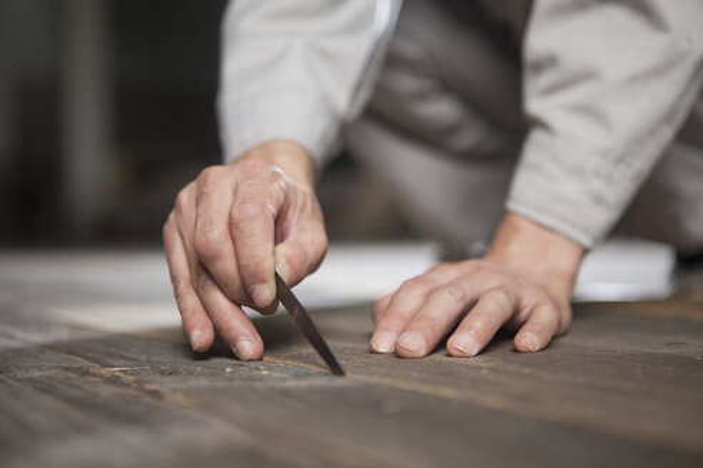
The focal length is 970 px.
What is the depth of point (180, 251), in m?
0.838
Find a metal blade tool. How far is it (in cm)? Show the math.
Location: (306, 324)
Edge pixels: (276, 273), (340, 374)
Size in pixels = sqrt((340 - 276)^2 + (374 - 273)^2) = 120 px
Real size ≈ 9.5 cm
Depth = focal length * real size / size in pixels = 970 * 9.5 / 120 = 76.8 cm
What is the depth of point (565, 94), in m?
0.992
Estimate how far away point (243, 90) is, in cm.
107.7
